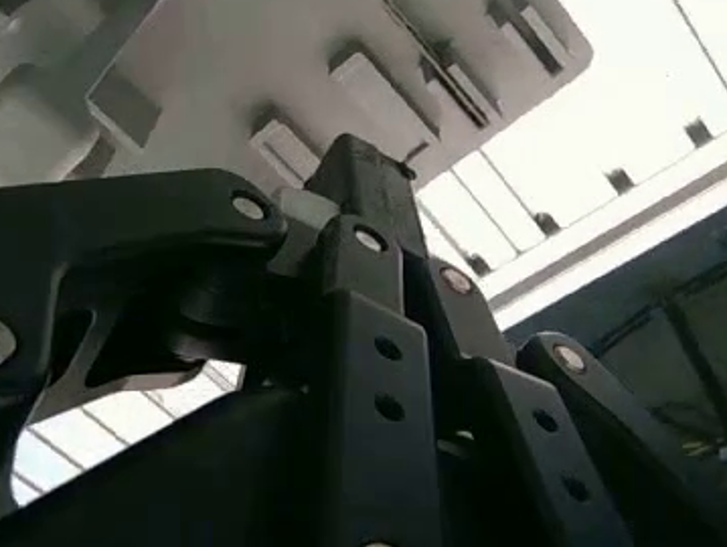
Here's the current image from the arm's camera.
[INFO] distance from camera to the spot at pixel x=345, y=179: 15 cm
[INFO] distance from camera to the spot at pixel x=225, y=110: 35 cm
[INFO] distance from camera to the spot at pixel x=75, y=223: 9 cm
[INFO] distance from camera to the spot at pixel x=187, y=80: 34 cm
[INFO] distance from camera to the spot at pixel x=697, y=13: 34 cm
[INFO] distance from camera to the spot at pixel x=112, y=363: 11 cm
